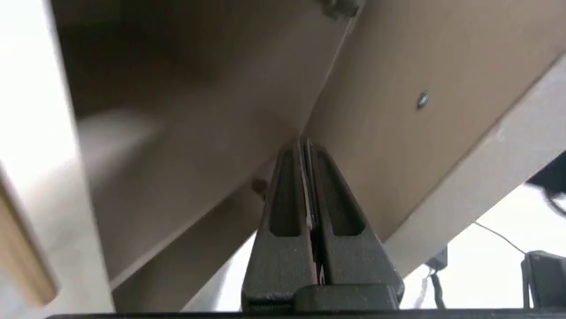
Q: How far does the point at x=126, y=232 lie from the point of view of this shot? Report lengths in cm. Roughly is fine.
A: 30
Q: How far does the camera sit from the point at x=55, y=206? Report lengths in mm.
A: 134
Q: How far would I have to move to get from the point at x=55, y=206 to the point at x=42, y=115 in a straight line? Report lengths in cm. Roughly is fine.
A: 5
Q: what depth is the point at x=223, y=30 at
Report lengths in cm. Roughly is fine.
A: 50
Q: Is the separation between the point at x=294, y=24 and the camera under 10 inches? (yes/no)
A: no
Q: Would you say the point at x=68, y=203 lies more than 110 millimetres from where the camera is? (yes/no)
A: yes
